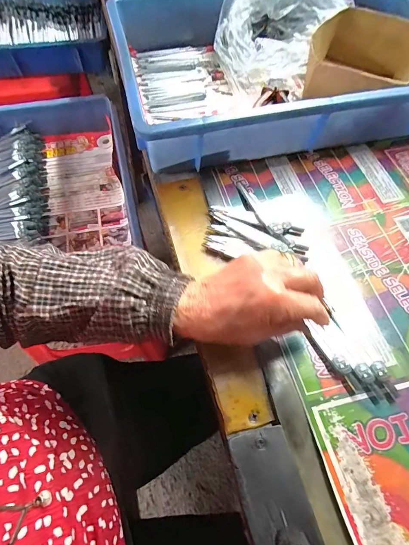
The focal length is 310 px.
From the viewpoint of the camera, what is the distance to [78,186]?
0.591 metres

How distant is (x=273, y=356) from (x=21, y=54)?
829 mm

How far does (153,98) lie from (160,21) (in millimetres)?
120

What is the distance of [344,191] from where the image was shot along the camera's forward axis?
412 millimetres

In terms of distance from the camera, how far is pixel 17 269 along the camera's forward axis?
271 millimetres

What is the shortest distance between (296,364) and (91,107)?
60.4cm

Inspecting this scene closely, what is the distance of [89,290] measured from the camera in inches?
10.65

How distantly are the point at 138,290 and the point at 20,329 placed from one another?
0.118 metres

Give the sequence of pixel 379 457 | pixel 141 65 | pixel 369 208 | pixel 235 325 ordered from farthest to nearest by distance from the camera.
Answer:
pixel 141 65, pixel 369 208, pixel 379 457, pixel 235 325

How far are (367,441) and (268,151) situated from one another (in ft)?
1.096

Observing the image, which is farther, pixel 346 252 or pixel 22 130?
pixel 22 130

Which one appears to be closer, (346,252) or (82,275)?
(82,275)

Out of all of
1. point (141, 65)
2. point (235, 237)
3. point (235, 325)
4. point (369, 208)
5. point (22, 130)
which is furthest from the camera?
point (22, 130)

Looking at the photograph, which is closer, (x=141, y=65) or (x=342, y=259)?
(x=342, y=259)

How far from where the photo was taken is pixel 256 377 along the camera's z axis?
0.966ft

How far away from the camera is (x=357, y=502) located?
25.3 centimetres

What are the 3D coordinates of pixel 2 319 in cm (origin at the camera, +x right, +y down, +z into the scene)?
(-18.5, 4.3, 26.8)

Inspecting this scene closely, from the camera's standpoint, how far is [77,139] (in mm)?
645

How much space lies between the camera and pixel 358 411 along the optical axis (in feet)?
0.944

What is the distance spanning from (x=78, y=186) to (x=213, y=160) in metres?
0.317

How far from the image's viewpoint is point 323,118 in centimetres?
38.2

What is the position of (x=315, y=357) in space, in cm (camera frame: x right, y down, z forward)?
(10.4, 8.2, 31.0)

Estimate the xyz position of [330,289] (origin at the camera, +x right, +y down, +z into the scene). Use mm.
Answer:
(129, 19, 342)
